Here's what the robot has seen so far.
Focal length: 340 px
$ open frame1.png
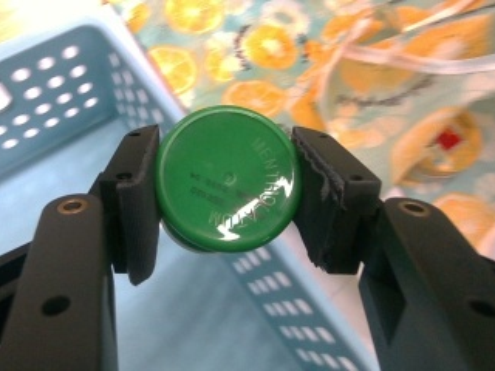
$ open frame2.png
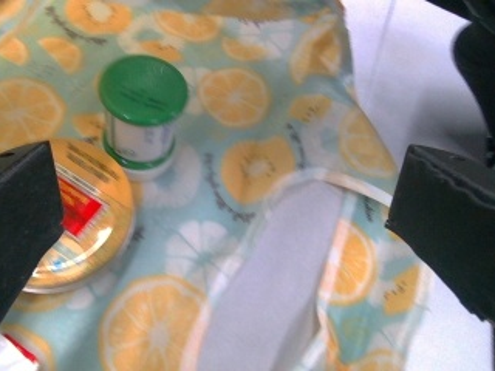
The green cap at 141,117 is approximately 3.9 centimeters in width.
